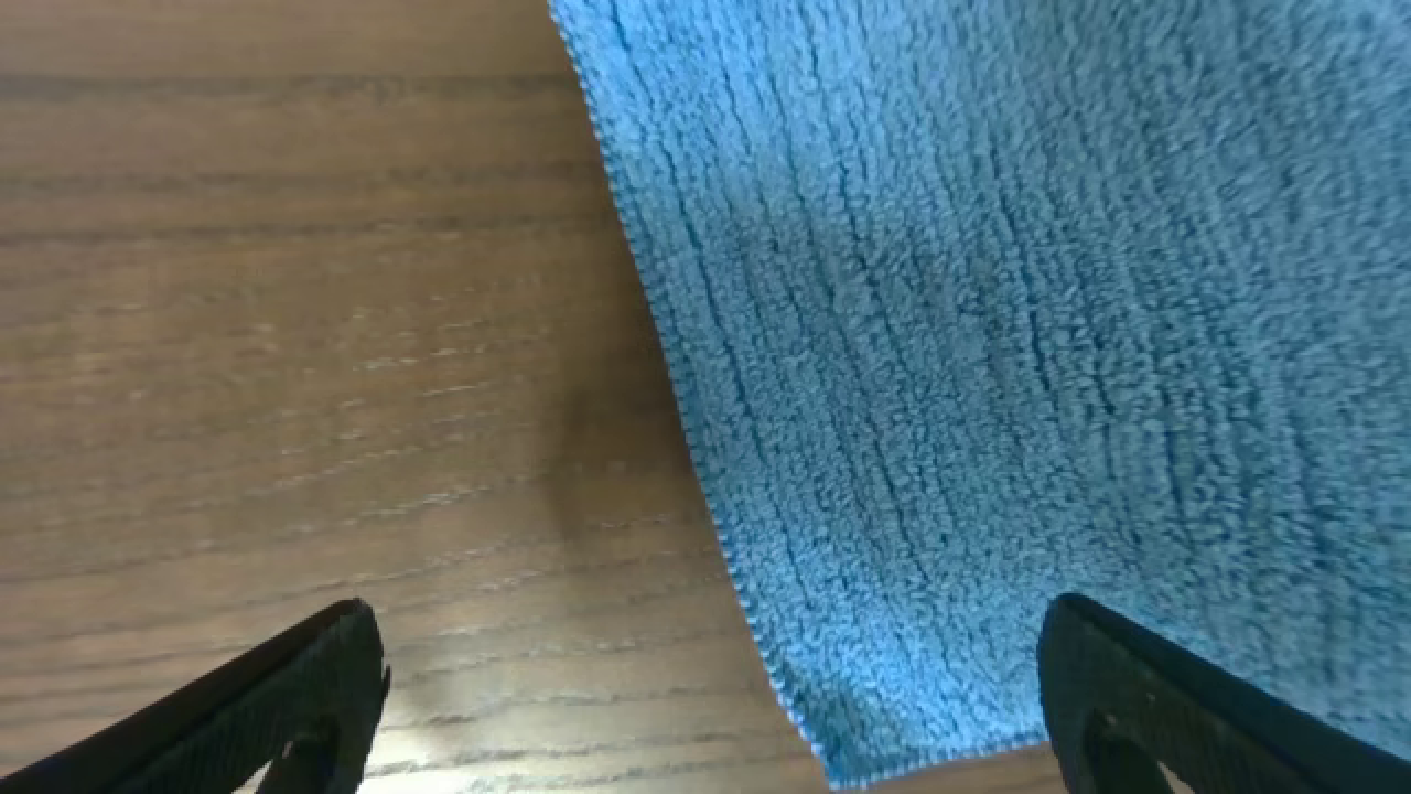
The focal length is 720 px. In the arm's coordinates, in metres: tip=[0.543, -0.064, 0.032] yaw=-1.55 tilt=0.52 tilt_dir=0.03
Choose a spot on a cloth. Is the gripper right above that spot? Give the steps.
Cloth: pixel (1017, 221)
Where the gripper would land: (700, 603)
Offset right in the image ≈ 0.056 m
Offset up in the image ≈ 0.068 m
Image right, in the arm's axes = (cos(yaw), sin(yaw)) = (cos(-1.55), sin(-1.55)) = (0.021, -1.000)
Image up, in the arm's axes = (-sin(yaw), cos(yaw)) = (1.000, 0.021)
Move = offset right × image right + offset up × image up = 0.056 × (0.021, -1.000) + 0.068 × (1.000, 0.021) = (0.069, -0.055) m
New position = tip + move = (0.543, -0.064) + (0.069, -0.055) = (0.612, -0.119) m
Distance to move = √(0.069² + (-0.055)²) = 0.088 m
Lined up (within 0.02 m)? 0.088 ≥ 0.02, so no
